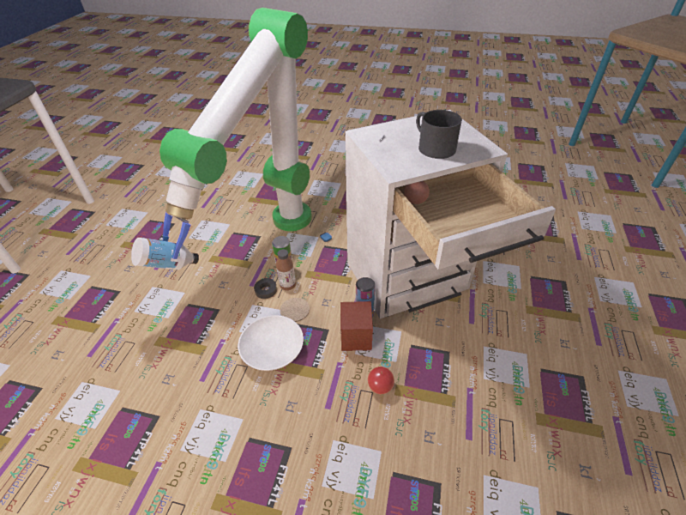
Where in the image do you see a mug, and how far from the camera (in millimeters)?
(438, 137), 920 millimeters

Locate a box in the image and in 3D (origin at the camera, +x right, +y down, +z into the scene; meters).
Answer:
(356, 326), at (0.034, 0.176, 1.075)

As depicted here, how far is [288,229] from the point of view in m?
1.486

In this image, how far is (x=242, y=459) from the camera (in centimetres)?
94.2

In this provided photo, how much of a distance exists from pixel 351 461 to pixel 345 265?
0.608 metres

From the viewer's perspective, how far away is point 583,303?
1.239 metres

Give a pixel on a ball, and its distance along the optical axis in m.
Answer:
(417, 192), 0.938 m

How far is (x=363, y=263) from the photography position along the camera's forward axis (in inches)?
47.90

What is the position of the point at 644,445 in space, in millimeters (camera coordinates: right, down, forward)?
(676, 422, 946)

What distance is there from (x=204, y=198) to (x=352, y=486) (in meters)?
1.178

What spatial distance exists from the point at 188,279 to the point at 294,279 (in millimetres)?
347

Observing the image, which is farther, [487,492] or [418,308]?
[418,308]

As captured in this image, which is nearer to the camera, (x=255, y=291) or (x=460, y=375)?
(x=460, y=375)

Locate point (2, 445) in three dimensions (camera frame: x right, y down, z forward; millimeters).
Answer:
(-789, 434, 975)

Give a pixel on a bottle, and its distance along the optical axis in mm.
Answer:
(160, 254), 1032 mm

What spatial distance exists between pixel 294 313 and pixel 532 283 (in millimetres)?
732

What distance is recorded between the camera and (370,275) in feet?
3.874

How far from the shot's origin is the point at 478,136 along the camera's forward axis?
3.354 feet

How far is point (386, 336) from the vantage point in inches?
46.00

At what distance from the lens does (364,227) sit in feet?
3.654

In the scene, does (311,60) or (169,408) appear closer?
(169,408)
